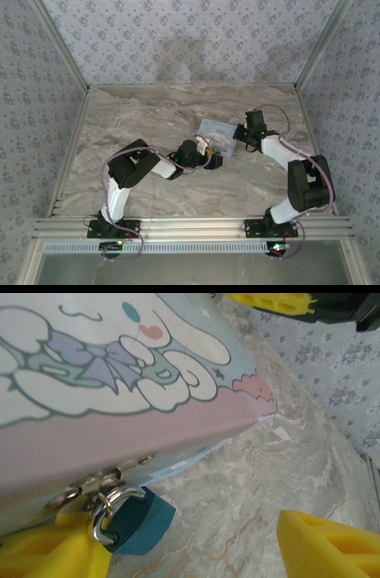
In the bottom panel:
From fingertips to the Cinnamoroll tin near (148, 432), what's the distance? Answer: Close to 5.5 centimetres.
